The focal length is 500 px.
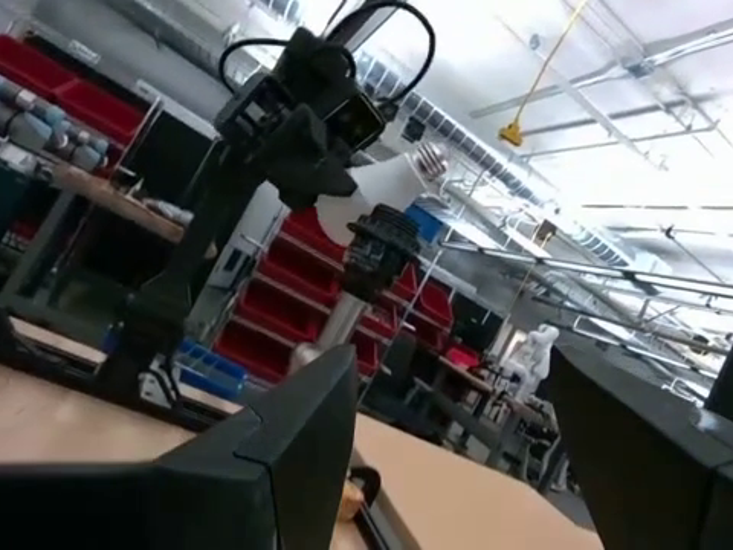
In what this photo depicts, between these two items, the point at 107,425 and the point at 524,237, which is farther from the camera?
the point at 524,237

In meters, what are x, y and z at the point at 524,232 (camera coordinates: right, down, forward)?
(1.695, -0.448, 5.160)

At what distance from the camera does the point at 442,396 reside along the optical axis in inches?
155.19

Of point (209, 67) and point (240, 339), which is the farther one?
point (209, 67)

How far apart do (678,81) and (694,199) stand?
1.31 metres

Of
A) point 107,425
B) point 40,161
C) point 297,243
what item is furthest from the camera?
point 297,243

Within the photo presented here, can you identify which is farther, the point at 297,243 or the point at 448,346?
the point at 448,346

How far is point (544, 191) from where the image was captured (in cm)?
472.1

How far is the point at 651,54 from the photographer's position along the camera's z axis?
9.570 feet

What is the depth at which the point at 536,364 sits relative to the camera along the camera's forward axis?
3.35 m

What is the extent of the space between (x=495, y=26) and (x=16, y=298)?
327.6cm

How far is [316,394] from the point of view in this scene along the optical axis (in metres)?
0.08

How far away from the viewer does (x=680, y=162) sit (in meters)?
3.64

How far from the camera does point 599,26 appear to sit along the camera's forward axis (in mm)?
2964

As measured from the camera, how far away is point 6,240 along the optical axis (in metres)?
2.48

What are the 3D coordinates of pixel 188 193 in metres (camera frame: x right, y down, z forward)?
(-1.450, -0.672, 4.195)

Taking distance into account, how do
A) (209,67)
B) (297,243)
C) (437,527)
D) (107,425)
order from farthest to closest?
1. (209,67)
2. (297,243)
3. (437,527)
4. (107,425)

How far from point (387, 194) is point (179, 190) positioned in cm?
414.8

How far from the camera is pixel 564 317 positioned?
563.4 centimetres

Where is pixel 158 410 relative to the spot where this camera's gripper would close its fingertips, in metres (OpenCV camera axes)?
(-0.308, 0.169, 0.603)

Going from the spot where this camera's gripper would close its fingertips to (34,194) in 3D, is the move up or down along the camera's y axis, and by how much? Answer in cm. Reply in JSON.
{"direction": "up", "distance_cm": 37.5}

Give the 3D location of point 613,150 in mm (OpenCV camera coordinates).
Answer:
(2087, -1052, 4011)

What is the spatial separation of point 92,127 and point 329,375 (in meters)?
4.39

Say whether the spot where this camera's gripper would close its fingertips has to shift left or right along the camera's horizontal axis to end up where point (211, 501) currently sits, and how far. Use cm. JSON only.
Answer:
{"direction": "left", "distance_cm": 3.4}

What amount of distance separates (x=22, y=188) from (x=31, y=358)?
1.84 metres

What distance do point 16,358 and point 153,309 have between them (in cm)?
16.5

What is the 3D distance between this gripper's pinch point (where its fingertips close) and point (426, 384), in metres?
4.29
